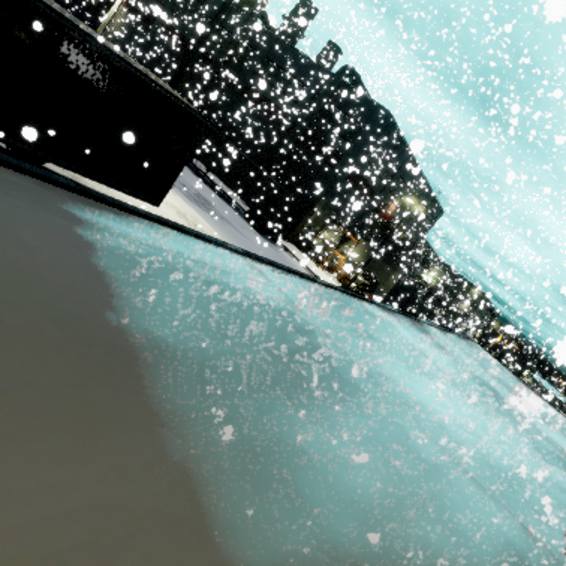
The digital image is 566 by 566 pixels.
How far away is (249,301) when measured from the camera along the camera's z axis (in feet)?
7.47

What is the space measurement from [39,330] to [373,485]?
1001 mm

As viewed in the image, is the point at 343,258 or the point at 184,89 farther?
the point at 184,89

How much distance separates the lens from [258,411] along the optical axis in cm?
141

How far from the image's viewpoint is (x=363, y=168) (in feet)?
156

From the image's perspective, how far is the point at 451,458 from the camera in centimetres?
209

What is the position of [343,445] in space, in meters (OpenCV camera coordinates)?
(0.21, 0.55, 1.54)

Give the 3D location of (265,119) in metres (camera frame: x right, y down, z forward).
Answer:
(-1.27, -16.17, 51.62)

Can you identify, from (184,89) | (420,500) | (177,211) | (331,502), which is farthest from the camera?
(184,89)

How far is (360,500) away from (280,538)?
0.40 m

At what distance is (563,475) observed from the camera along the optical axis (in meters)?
3.41

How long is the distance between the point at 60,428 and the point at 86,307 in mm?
494

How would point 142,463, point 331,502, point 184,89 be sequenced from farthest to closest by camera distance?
point 184,89
point 331,502
point 142,463

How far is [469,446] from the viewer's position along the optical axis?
2446mm

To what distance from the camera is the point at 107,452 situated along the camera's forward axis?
3.05 ft

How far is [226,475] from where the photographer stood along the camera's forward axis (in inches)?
41.9

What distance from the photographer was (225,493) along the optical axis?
1.01 metres

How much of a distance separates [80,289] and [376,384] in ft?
4.91

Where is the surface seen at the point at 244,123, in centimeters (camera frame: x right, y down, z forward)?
(-343, -1599, 5287)

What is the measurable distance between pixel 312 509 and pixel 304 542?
4.9 inches

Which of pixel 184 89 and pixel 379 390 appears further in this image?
pixel 184 89

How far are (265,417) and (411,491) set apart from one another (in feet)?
1.96
